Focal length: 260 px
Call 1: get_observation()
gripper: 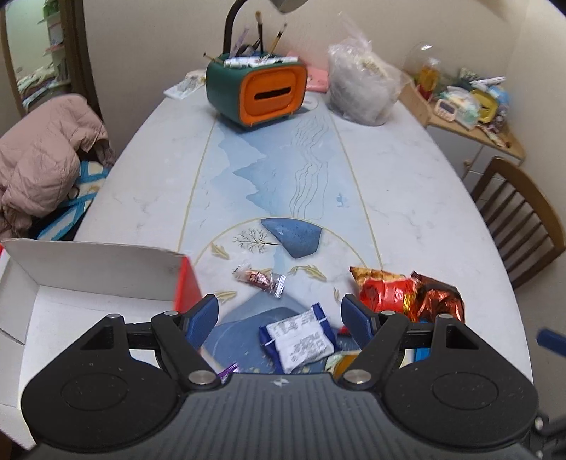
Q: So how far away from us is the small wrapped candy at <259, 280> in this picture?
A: The small wrapped candy at <259, 280> sits about 31.6 centimetres away.
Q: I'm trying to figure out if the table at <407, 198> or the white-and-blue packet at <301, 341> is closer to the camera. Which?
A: The white-and-blue packet is closer to the camera.
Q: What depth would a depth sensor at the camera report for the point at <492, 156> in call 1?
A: The camera is 73.8 centimetres from the point at <492, 156> in call 1.
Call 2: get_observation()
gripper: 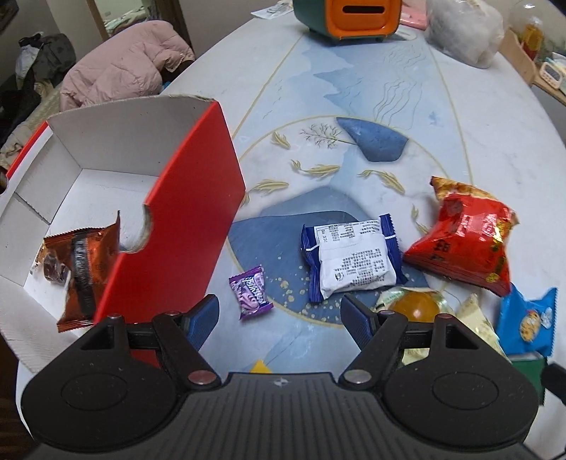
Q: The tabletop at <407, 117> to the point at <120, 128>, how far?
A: 33.9 centimetres
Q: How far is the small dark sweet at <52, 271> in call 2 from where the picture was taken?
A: It's roughly 20.4 centimetres from the lens.
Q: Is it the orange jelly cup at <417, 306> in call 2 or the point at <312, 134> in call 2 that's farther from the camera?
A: The point at <312, 134> in call 2 lies farther out.
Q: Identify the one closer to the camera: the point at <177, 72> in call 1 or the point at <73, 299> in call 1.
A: It's the point at <73, 299> in call 1.
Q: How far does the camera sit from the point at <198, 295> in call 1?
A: I'd say 26.1 centimetres.
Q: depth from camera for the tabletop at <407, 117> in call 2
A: The tabletop at <407, 117> in call 2 sits about 29.4 centimetres away.
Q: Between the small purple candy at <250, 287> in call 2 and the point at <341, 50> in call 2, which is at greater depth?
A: The point at <341, 50> in call 2, I'd say.
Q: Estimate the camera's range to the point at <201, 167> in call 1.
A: I'd estimate 45.0 centimetres.
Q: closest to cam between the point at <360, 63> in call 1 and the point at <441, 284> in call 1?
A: The point at <441, 284> in call 1.
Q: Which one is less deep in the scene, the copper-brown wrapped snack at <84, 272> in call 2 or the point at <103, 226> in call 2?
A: The nearer one is the copper-brown wrapped snack at <84, 272> in call 2.
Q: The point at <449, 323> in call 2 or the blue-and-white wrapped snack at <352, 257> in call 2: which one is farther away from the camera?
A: It would be the blue-and-white wrapped snack at <352, 257> in call 2.
